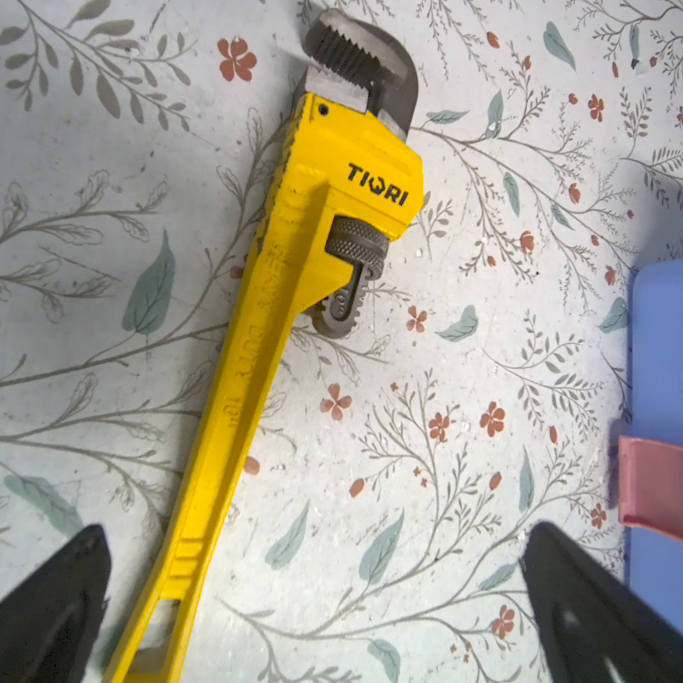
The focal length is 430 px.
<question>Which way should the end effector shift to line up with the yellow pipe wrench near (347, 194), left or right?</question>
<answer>Right</answer>
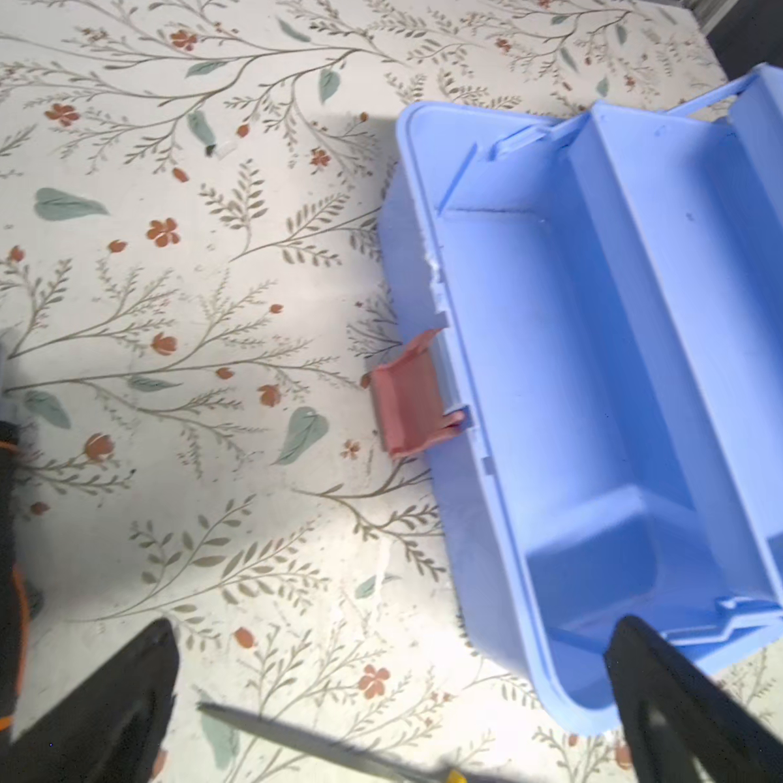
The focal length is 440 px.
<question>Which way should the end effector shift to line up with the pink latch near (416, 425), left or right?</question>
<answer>Right</answer>
